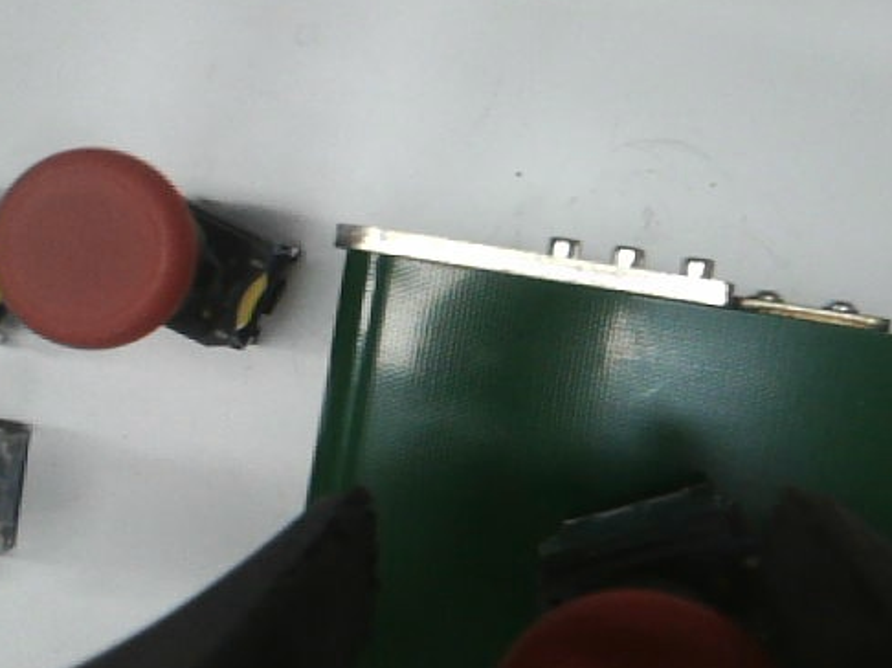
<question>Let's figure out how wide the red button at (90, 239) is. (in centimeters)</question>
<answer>approx. 3.8 centimeters</answer>
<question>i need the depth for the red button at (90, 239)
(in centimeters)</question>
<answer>approx. 17.4 centimeters</answer>
